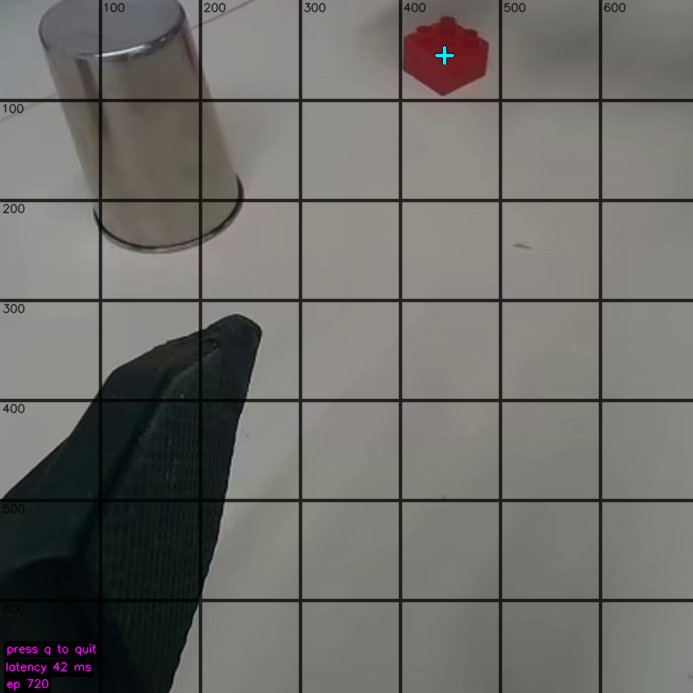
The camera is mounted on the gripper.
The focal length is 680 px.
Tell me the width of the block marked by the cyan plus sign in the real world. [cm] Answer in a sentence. That'd be about 4.2 centimeters.
